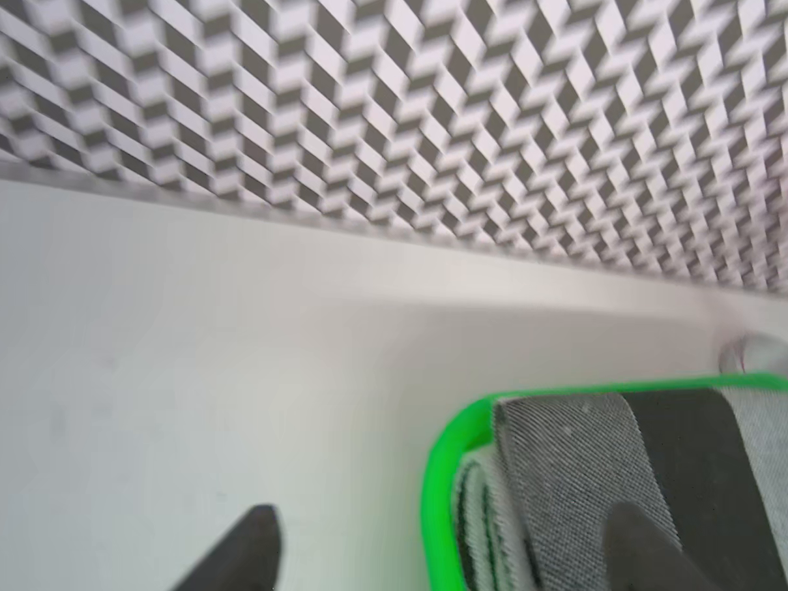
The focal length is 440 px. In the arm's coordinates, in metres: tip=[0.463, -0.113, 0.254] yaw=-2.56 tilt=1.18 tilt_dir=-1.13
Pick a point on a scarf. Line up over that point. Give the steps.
Scarf: at (704, 489)
Spot straight below the gripper: (277, 586)
Error right in the picture ≈ 0.221 m
Error up in the picture ≈ 0.039 m
Picture right, in the arm's axes = (cos(yaw), sin(yaw)) = (cos(-2.56), sin(-2.56)) = (-0.836, -0.549)
Picture up, in the arm's axes = (-sin(yaw), cos(yaw)) = (0.549, -0.836)
Move = error right × picture right + error up × picture up = 0.221 × (-0.836, -0.549) + 0.039 × (0.549, -0.836) = (-0.163, -0.154) m
Target = tip + move = (0.463, -0.113) + (-0.163, -0.154) = (0.300, -0.267) m
Length of the move = √((-0.163)² + (-0.154)²) = 0.224 m
Already lined up (within 0.02 m)? 0.224 ≥ 0.02, so no
